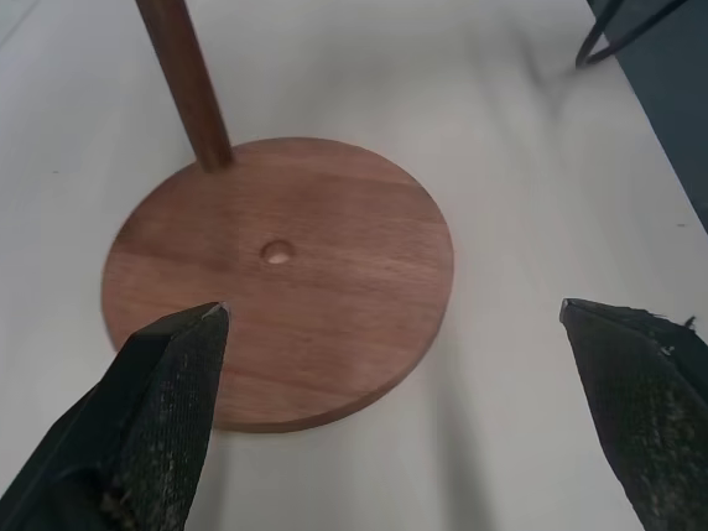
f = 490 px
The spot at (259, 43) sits twelve inches from the camera.
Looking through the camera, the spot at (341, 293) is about seven inches away.
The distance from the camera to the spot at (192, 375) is three inches.
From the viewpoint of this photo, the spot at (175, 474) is three inches away.
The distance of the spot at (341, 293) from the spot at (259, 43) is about eight inches.
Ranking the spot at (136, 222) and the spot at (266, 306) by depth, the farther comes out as the spot at (136, 222).
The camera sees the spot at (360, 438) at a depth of six inches.
